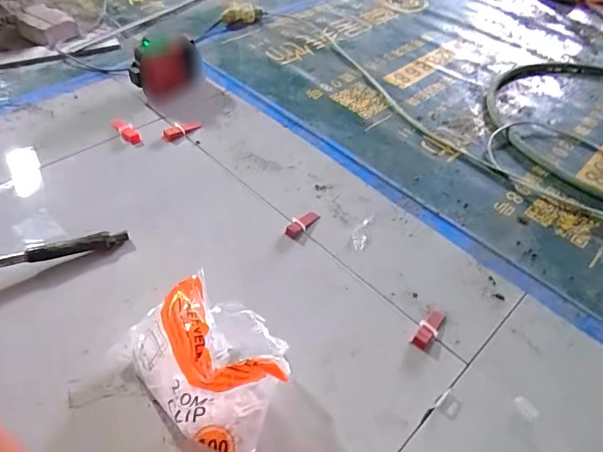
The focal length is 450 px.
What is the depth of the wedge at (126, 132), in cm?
90.5
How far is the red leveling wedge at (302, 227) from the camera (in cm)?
77.5
